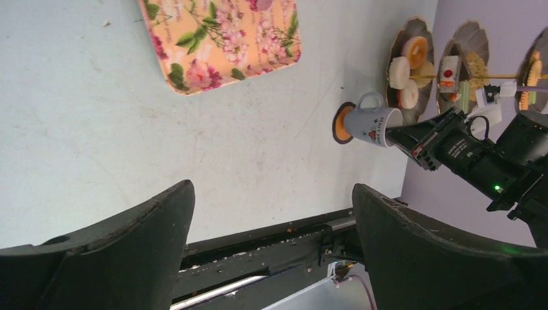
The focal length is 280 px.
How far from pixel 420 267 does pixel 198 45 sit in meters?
0.32

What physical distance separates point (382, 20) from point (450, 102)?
0.714 ft

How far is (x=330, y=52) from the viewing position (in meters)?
0.48

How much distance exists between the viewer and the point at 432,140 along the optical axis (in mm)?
425

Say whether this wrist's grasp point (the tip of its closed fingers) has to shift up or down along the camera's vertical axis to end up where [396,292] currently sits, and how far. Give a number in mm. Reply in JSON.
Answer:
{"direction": "down", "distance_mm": 29}

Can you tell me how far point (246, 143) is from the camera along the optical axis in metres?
0.40

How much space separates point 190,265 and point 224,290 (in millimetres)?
79

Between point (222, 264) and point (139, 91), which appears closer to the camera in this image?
point (139, 91)

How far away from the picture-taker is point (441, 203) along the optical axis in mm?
777

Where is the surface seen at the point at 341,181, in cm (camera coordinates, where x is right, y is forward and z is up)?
(13.8, 58.4, -5.5)

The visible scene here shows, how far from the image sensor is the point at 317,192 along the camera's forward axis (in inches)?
21.06

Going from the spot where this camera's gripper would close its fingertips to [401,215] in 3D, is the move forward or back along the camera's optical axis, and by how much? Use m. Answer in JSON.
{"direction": "back", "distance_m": 0.054}

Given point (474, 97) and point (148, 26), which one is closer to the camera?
point (148, 26)

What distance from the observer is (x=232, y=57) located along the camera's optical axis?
0.35 metres

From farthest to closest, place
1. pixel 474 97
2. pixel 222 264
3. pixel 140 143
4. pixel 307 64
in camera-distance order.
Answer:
pixel 474 97, pixel 307 64, pixel 222 264, pixel 140 143

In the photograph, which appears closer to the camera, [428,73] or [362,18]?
[362,18]

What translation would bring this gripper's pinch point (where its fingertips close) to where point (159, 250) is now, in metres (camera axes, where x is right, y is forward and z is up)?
(-0.041, -0.045, -0.018)

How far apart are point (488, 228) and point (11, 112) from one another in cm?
91.7

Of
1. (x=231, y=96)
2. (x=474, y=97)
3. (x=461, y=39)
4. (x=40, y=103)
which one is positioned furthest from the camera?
(x=474, y=97)

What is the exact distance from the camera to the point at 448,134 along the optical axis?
1.394 feet

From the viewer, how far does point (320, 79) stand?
0.48 meters

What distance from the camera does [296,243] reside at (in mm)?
518

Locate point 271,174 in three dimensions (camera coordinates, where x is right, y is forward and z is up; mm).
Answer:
(-7, 445, -31)

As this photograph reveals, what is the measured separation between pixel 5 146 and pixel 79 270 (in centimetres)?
25.2

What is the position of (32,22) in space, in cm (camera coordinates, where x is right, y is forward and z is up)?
(-20.2, 22.9, 11.1)

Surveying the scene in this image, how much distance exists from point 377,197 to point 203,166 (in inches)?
11.10

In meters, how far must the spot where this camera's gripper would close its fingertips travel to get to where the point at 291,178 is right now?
0.33
